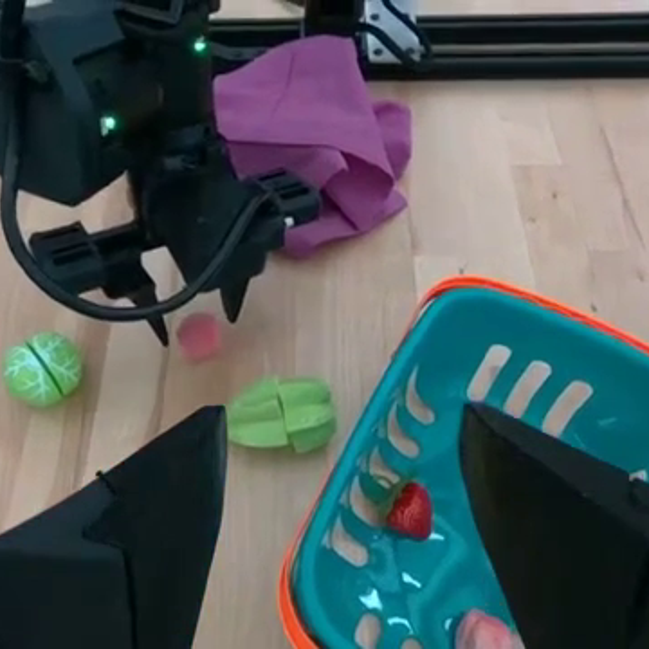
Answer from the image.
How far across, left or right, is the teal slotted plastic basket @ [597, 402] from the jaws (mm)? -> That's 183 millimetres right.
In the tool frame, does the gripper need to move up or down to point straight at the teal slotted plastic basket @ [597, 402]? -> The gripper should go down.
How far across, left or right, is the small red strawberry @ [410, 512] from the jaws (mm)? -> That's 65 millimetres right.
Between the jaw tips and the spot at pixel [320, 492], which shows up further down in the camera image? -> The spot at pixel [320, 492] is further down in the camera image.
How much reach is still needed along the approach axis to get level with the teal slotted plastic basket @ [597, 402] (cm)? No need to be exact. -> It's 23 centimetres.
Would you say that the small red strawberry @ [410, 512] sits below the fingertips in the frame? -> Yes.
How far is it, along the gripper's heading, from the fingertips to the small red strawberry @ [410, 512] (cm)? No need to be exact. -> It's 19 centimetres.
